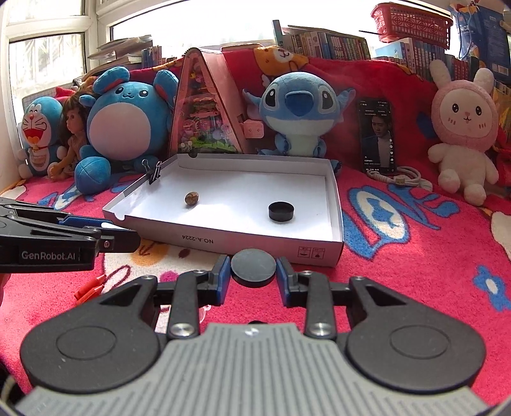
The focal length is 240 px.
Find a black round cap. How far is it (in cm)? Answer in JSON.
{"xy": [281, 211], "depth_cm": 30.9}
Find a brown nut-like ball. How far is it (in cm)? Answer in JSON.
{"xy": [191, 197], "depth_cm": 33.6}
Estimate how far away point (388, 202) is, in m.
0.33
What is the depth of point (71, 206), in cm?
35.5
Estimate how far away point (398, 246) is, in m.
0.25
